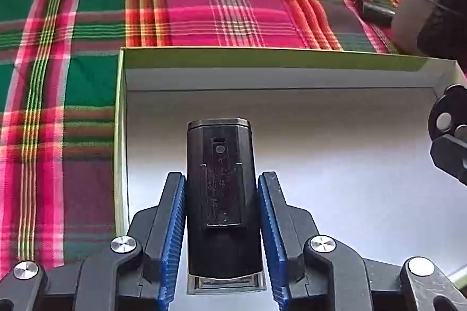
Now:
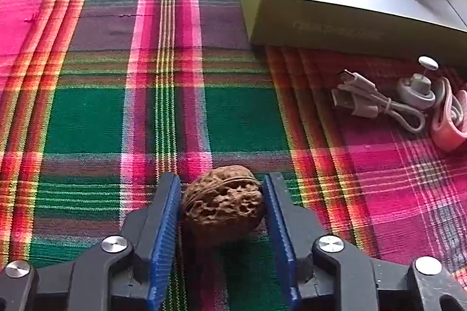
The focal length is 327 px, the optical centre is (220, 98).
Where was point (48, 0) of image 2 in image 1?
out of view
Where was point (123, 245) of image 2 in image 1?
on the gripper
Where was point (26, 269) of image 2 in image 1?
on the gripper
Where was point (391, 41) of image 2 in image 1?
out of view
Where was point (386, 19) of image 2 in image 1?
out of view
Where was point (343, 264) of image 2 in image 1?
on the gripper
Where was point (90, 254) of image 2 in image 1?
on the gripper
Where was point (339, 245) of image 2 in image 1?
on the gripper
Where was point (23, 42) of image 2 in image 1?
out of view
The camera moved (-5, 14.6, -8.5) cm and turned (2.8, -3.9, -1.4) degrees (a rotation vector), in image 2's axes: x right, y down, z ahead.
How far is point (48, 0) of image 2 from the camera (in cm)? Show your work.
Match in image 1: out of view, so can't triangulate
Depth: about 18.9 cm
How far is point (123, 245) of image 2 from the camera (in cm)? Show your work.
Match in image 1: it moves with the camera, so can't triangulate
Depth: about 7.6 cm
